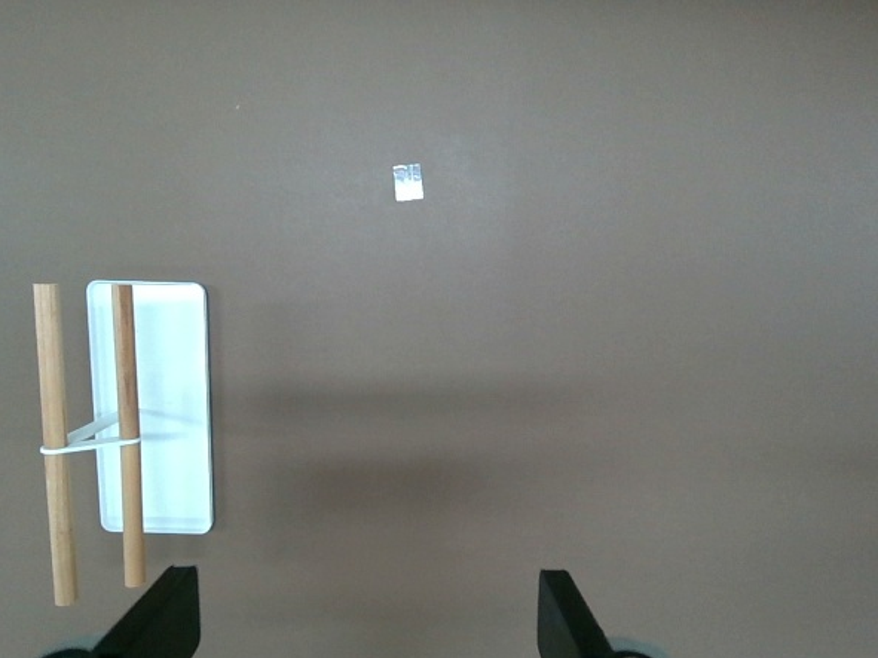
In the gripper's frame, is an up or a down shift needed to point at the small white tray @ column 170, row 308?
Up
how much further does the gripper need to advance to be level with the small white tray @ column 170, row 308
About 37 centimeters
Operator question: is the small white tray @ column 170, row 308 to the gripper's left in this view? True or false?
True
